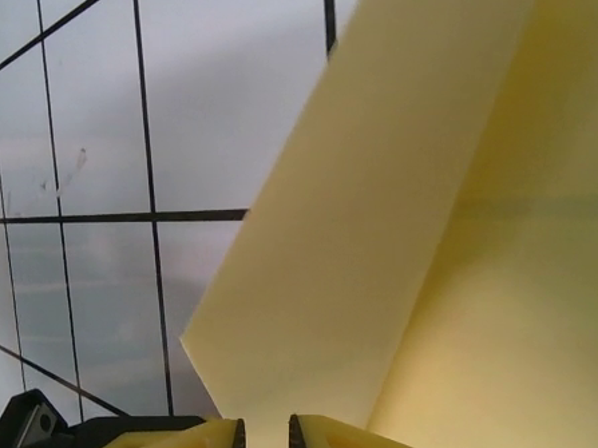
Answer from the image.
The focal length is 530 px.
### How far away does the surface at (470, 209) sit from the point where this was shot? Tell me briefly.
The surface at (470, 209) lies at roughly 4.9 in from the camera.

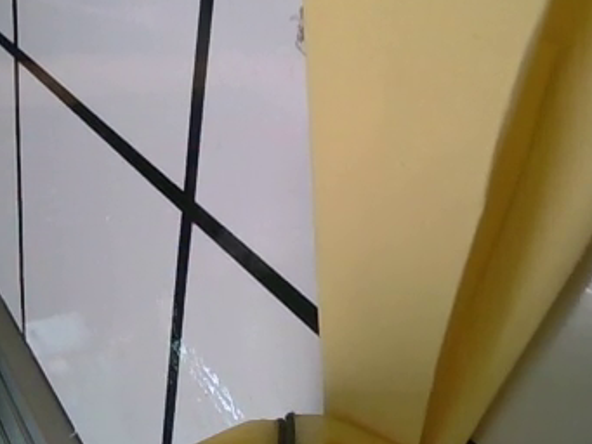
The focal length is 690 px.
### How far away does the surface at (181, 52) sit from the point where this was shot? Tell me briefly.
The surface at (181, 52) lies at roughly 4.5 in from the camera.

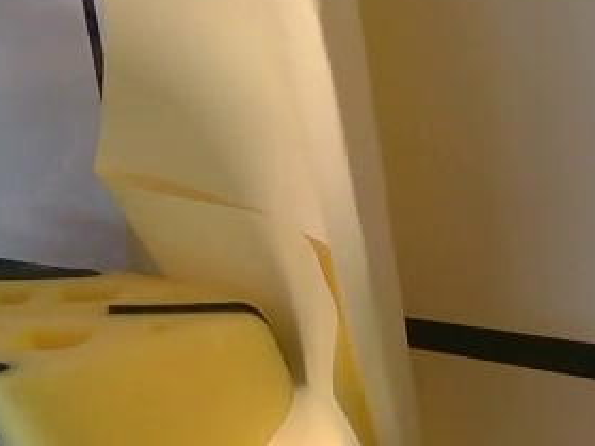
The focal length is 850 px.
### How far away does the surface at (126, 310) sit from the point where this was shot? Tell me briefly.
The surface at (126, 310) lies at roughly 4.8 in from the camera.

